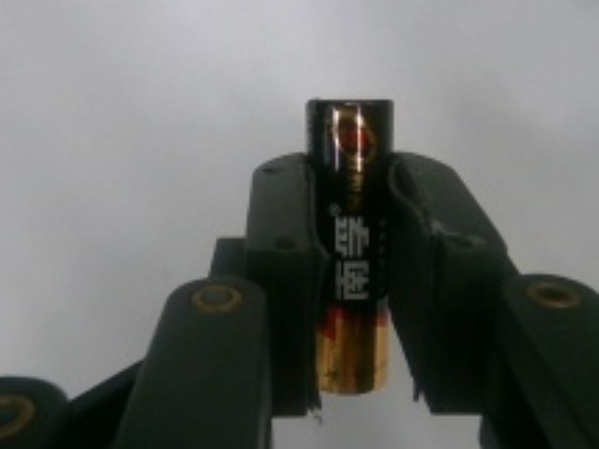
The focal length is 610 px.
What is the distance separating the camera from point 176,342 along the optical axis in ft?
0.217

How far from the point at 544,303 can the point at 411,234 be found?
0.078 ft

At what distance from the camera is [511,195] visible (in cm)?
13.8

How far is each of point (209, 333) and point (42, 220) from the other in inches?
4.20

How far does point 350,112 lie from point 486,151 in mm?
51

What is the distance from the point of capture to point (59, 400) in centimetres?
6.3

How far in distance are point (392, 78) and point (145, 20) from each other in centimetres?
6.3

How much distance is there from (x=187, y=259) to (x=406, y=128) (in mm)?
62

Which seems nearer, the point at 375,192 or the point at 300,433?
the point at 375,192

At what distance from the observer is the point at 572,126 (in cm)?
13.5

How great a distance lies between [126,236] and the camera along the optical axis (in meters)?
0.153

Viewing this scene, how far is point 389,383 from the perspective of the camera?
14.4 cm

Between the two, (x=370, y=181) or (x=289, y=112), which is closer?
(x=370, y=181)

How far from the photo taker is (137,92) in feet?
0.496

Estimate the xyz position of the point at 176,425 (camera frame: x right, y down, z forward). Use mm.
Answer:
(-11, 18, 55)

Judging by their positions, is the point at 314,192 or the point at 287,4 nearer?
the point at 314,192

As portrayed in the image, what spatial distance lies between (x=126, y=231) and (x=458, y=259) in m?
0.100

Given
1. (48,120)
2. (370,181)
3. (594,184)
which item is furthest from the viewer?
(48,120)

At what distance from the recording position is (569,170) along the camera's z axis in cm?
13.6

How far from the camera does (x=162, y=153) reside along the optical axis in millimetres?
151

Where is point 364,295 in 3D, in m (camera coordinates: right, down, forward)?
(0.012, 0.012, 0.107)

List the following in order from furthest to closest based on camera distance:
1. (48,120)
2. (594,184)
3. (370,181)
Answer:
(48,120) > (594,184) > (370,181)

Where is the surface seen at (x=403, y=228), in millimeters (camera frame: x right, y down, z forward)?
(16, 1, 94)
